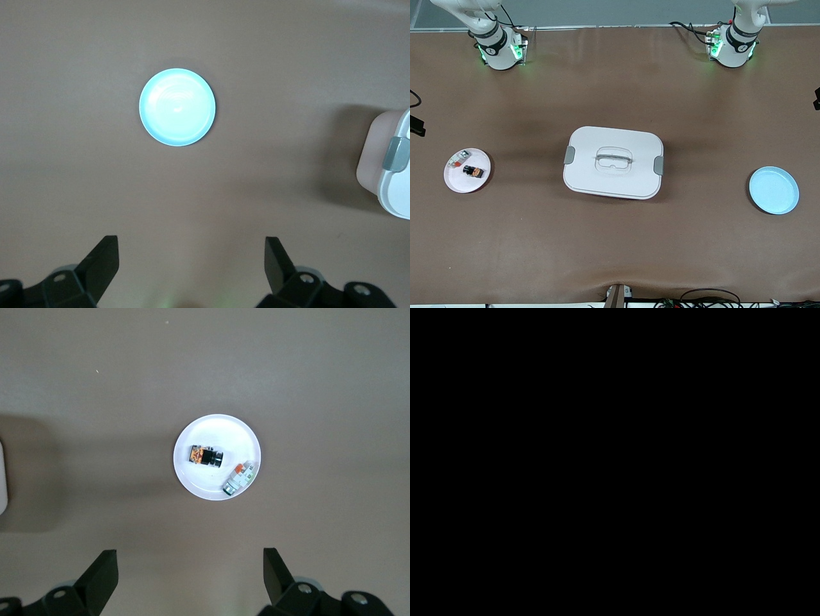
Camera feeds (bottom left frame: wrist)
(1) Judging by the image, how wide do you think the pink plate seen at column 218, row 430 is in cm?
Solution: 18.6 centimeters
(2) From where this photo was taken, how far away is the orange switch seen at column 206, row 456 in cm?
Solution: 50.9 centimeters
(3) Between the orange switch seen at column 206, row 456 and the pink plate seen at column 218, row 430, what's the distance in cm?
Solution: 6.3 centimeters
